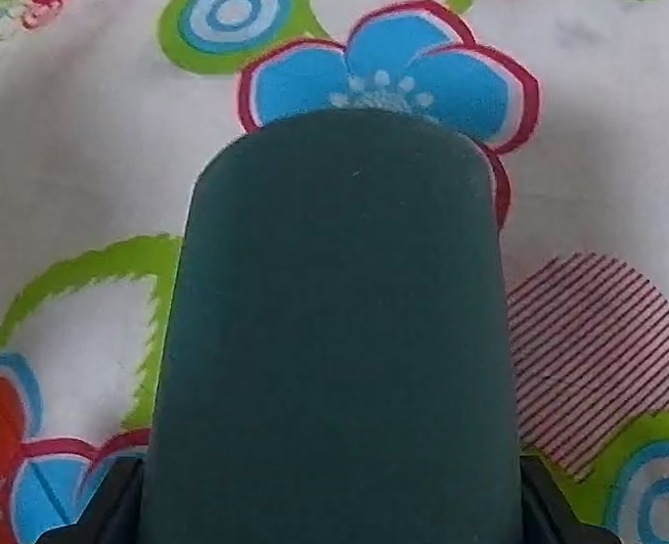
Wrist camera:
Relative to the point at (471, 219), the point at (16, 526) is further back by 2.4 centimeters.
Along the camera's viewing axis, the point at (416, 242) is 10.4 centimeters out.
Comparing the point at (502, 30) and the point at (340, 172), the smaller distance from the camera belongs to the point at (340, 172).
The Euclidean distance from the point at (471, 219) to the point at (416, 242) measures 1.5 centimeters.
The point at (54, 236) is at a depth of 16.8 centimeters.
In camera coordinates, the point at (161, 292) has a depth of 15.9 centimeters.
